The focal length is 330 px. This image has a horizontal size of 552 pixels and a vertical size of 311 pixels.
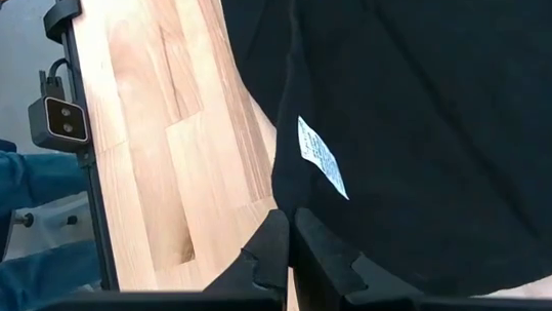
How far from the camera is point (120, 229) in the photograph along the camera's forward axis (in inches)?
12.79

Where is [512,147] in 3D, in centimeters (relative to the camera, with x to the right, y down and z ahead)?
(16.1, -0.5, 23.2)

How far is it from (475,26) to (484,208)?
5.29 inches

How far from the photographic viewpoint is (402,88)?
0.854 feet

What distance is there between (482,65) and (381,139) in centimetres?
8.8

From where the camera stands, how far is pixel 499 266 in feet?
0.727

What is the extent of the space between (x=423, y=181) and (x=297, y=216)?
0.578 feet

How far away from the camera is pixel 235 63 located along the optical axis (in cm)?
31.7

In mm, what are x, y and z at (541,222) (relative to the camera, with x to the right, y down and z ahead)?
(172, 43, 220)

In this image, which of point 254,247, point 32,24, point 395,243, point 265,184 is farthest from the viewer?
point 32,24

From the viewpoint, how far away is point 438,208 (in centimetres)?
23.7

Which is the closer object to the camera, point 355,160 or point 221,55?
point 355,160

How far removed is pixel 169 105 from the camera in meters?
0.332

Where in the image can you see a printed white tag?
(323, 158)

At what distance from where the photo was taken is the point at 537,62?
23.9 cm

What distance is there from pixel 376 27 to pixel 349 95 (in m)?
0.061

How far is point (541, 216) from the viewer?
22.0 cm

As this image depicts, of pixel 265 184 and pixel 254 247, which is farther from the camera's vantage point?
pixel 265 184
